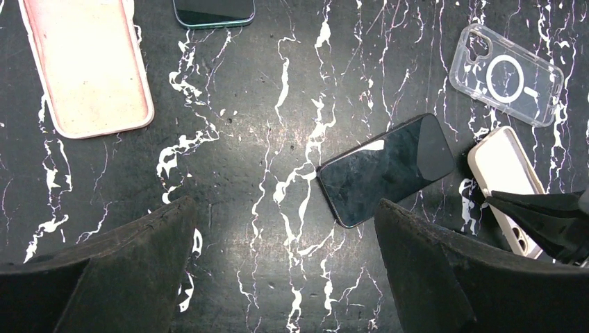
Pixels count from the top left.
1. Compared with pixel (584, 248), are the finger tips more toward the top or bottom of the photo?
Top
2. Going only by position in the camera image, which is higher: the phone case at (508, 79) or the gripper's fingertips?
The phone case at (508, 79)
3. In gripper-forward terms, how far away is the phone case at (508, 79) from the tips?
8.9in
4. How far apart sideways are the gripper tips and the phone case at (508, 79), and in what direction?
Right by 10.3in
